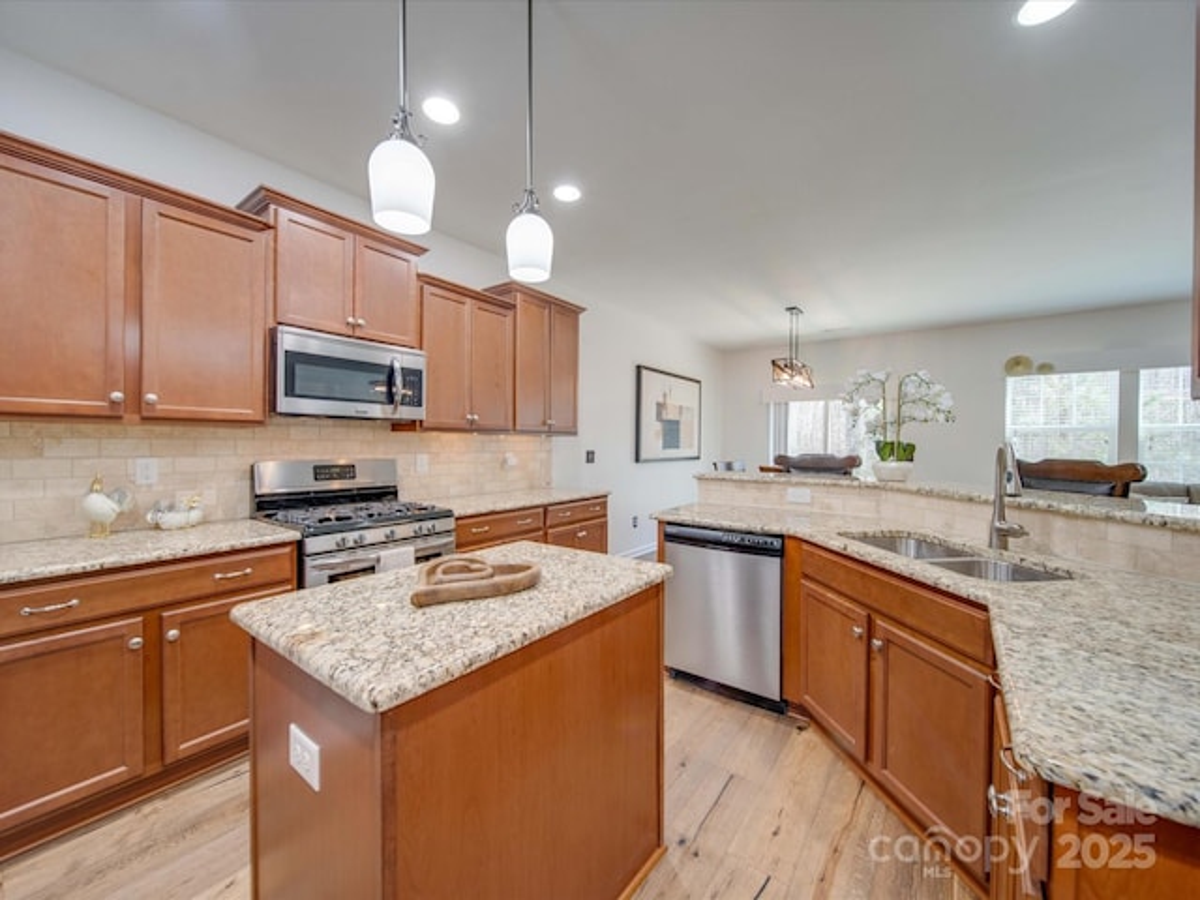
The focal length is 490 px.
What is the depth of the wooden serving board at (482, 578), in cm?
121.8
